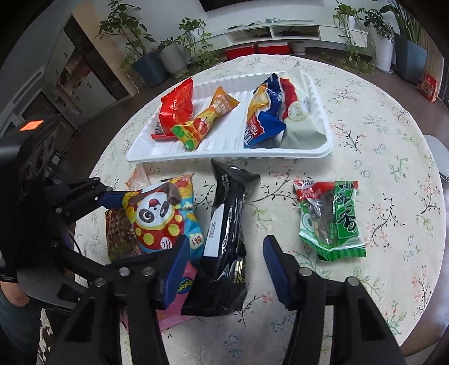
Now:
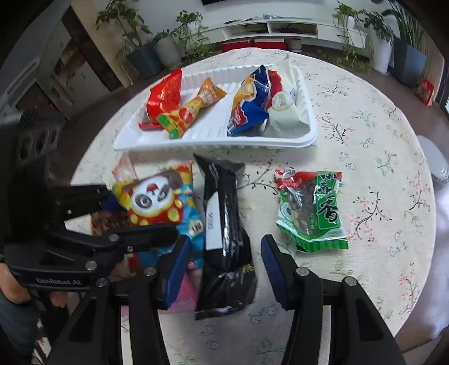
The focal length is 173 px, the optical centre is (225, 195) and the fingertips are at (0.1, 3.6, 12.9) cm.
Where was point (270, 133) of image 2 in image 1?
[287, 144]
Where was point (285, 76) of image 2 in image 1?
[297, 84]
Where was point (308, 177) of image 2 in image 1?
[326, 187]
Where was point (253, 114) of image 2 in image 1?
[270, 124]
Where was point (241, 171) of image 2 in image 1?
[256, 182]
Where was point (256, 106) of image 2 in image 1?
[272, 116]
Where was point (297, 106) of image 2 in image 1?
[312, 115]
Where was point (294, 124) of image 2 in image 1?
[311, 134]
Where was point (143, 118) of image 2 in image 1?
[155, 128]
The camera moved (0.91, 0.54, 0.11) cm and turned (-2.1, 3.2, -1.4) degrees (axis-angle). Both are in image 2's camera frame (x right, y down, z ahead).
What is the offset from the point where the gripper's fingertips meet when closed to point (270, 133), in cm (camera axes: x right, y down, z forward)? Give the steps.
Same point in image 1: (287, 144)
Lens distortion: small
Without the rotation = (287, 144) rotated by (2.1, -3.2, 1.4) degrees = (278, 139)
Shift in x = 278 - 270 = 8 px, too small to triangulate
Estimated depth ≈ 14.5 cm
Right of the camera ≈ 4.1 cm
Down from the camera ≈ -5.6 cm
Offset = (right, down, depth) - fingertips = (4.1, -5.6, 14.5) - (0.1, 3.6, 12.9) = (4.0, -9.2, 1.6) cm
Would the fingertips close on that exact spot? no
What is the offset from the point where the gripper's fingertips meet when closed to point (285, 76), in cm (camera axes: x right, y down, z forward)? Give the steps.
Same point in image 1: (297, 84)
Lens distortion: too large to triangulate
Estimated depth ≈ 16.5 cm
Right of the camera ≈ 7.4 cm
Down from the camera ≈ -14.5 cm
Offset = (right, down, depth) - fingertips = (7.4, -14.5, 16.5) - (0.1, 3.6, 12.9) = (7.3, -18.1, 3.6) cm
Would the fingertips close on that exact spot? no
